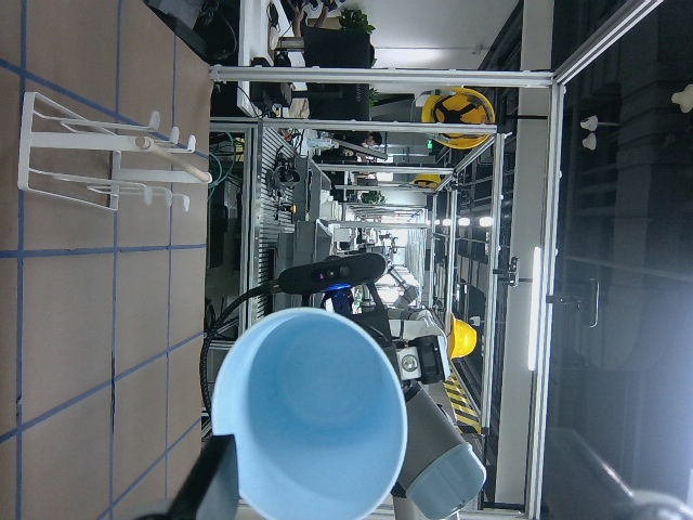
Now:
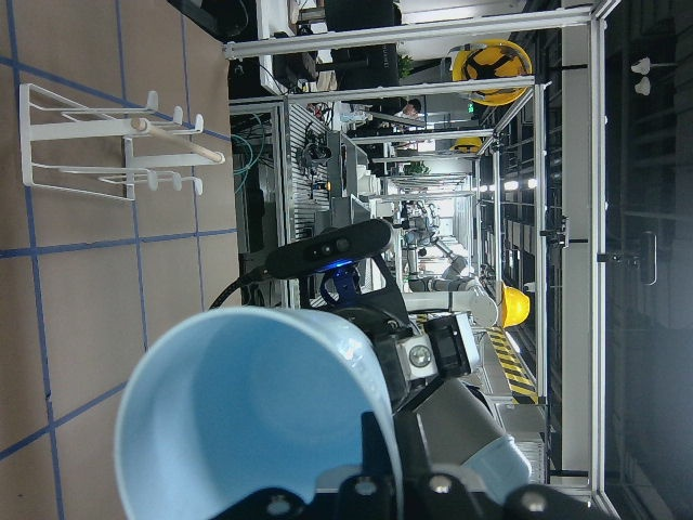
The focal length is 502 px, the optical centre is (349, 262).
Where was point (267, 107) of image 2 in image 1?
[241, 128]
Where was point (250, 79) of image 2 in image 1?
[225, 97]
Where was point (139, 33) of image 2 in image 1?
[135, 50]
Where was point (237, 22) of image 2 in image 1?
[225, 47]
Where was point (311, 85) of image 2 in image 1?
[283, 109]
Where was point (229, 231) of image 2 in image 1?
[198, 246]
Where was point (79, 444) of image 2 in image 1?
[43, 449]
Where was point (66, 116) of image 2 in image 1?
[65, 126]
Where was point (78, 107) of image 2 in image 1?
[77, 118]
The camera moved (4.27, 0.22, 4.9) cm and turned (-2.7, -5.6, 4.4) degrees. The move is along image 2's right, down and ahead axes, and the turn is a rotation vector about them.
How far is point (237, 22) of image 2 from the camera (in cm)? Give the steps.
Match in image 1: (225, 47)
Lens distortion: small
Without the rotation = (225, 47) rotated by (2.7, 5.6, -4.4) degrees = (257, 32)
Disparity in x = 257 - 237 = 20 px
Pixels from centre = 257 - 349 = -92 px
Depth = (focal length × move right - pixels from centre × move ahead) / disparity = (502 × 4.27 - (-92) × 4.9) / 20 = (2143.54 - (-450.8)) / 20 = 2594.34 / 20 = 129.7 cm
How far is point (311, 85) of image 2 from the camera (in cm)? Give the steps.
Match in image 1: (283, 109)
Lens distortion: small
Without the rotation = (283, 109) rotated by (2.7, 5.6, -4.4) degrees = (319, 88)
Disparity in x = 319 - 311 = 8 px, too small to triangulate
Estimated depth ≈ 236.6 cm
